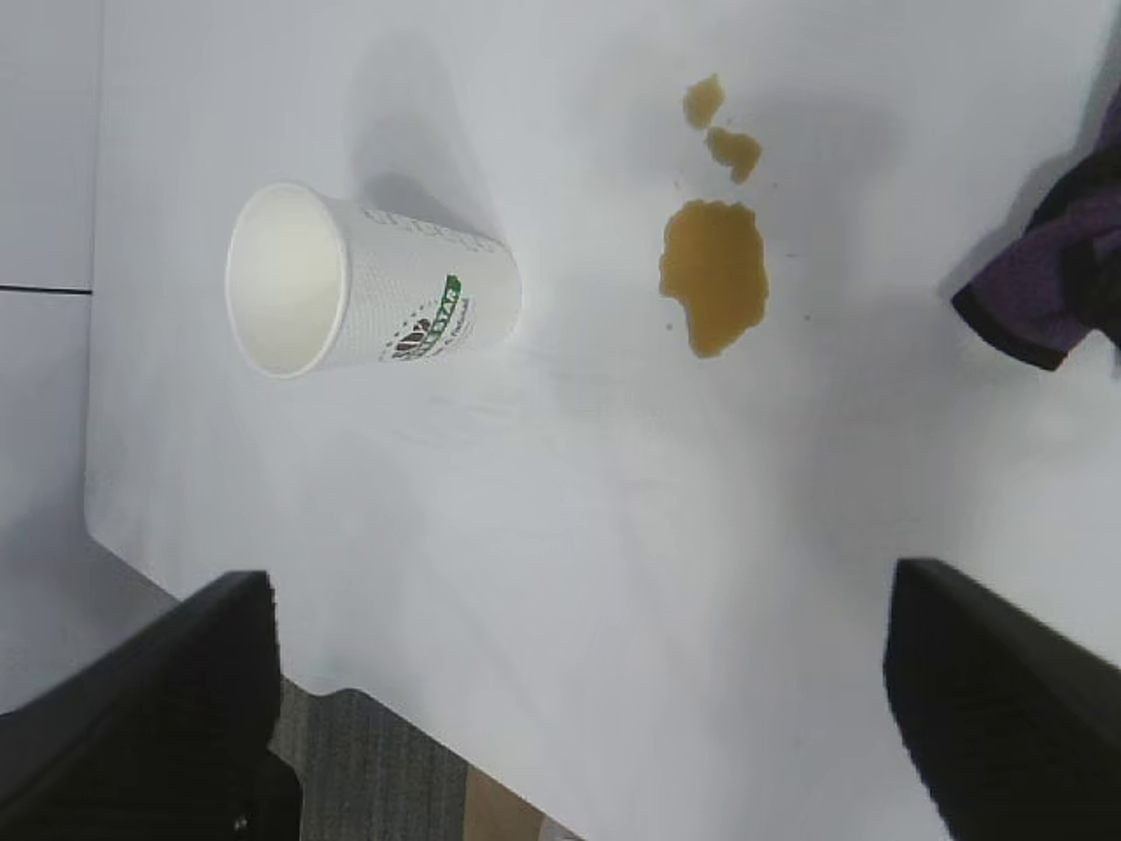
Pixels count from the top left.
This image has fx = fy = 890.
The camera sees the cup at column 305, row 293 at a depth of 0.382 metres.
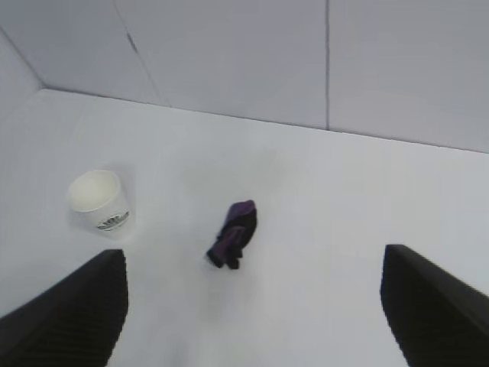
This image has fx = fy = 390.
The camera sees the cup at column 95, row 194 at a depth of 0.638 metres.
